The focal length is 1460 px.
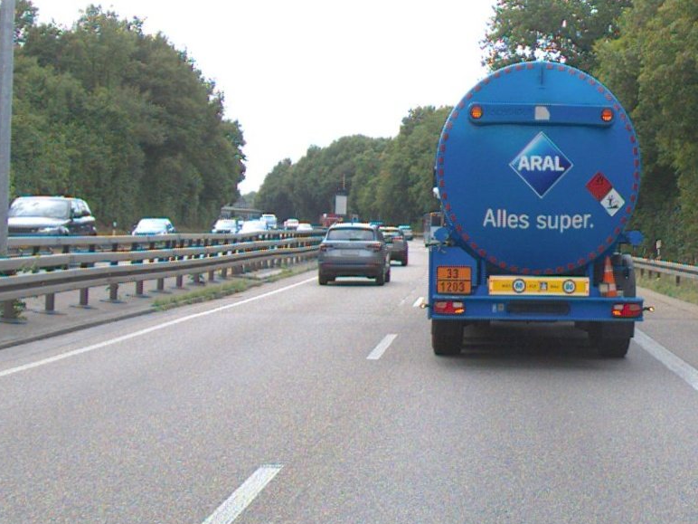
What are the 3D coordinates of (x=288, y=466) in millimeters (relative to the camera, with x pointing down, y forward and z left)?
(1289, 9863, 386)

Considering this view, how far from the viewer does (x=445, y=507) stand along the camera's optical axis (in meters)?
8.43

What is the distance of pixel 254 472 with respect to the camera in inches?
378

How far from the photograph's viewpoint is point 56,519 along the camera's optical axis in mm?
8062

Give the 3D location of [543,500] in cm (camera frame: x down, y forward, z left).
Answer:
(134, 854, -114)

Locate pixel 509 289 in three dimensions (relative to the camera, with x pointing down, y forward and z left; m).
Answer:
(0.28, 15.75, -1.73)

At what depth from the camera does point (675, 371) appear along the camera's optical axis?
1637 cm

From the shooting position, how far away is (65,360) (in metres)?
17.8

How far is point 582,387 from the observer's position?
14.8 meters

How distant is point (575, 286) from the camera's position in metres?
15.8

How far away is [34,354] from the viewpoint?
1849 centimetres

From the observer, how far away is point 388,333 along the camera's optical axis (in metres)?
21.9
